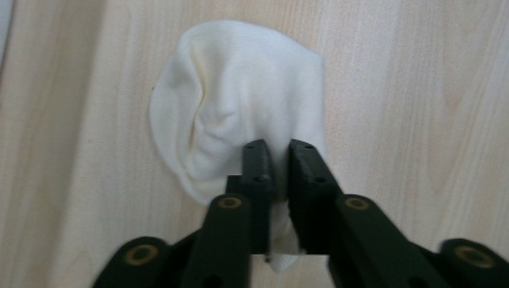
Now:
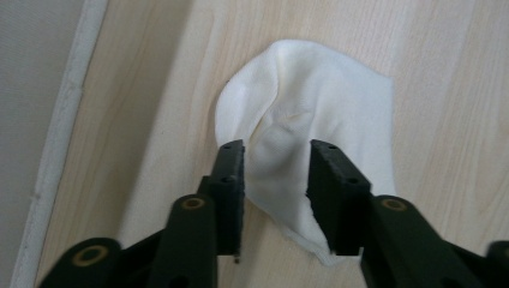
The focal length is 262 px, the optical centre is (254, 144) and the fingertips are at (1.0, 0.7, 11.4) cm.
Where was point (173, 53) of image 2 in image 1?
[91, 57]
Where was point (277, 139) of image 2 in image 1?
[211, 145]
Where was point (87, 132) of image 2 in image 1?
[7, 148]
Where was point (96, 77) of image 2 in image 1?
[11, 88]
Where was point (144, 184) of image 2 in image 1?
[78, 197]
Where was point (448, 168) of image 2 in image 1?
[397, 149]
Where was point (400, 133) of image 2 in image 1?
[341, 117]
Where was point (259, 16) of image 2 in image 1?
[179, 4]
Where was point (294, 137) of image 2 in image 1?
[226, 141]
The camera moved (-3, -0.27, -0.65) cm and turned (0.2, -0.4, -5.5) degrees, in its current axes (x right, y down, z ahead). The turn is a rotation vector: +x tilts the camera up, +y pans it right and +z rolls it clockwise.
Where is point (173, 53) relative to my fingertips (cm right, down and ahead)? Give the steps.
In image 1: (91, 57)
Lens distortion: small
Without the rotation = (91, 57) rotated by (-0.2, 0.4, 5.5) degrees = (103, 43)
Shift in x = 103 - 173 = -70 px
Pixels from centre = 103 - 254 = -151 px
Depth = (focal length * move right - pixels from centre * move ahead) / shift = (262 * (-3) - (-151) * (-0.65)) / (-70) = (-786 - 98.15) / (-70) = -884.15 / (-70) = 12.6 cm
Right of the camera = (x - centre x) * depth / focal length = (173 - 254) * 12.6 / 262 = -3.9 cm
Down from the camera = (y - centre y) * depth / focal length = (53 - 144) * 12.6 / 262 = -4.4 cm
From the fingertips = (right, down, depth) - fingertips = (-3.9, -4.4, 12.6) - (1.0, 0.7, 11.4) = (-4.9, -5.1, 1.2) cm
Would the fingertips close on that exact spot? no
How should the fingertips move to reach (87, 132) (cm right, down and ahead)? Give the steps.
In image 1: (7, 148)
Lens distortion: small
Without the rotation = (7, 148) rotated by (-0.2, 0.4, 5.5) degrees = (11, 125)
Shift in x = 11 - 87 = -76 px
Pixels from centre = 11 - 254 = -243 px
Depth = (focal length * move right - pixels from centre * move ahead) / shift = (262 * (-3) - (-243) * (-0.65)) / (-76) = (-786 - 157.95) / (-76) = -943.95 / (-76) = 12.4 cm
Right of the camera = (x - centre x) * depth / focal length = (87 - 254) * 12.4 / 262 = -7.9 cm
Down from the camera = (y - centre y) * depth / focal length = (132 - 144) * 12.4 / 262 = -0.6 cm
From the fingertips = (right, down, depth) - fingertips = (-7.9, -0.6, 12.4) - (1.0, 0.7, 11.4) = (-8.9, -1.3, 1.0) cm
Would the fingertips close on that exact spot? no
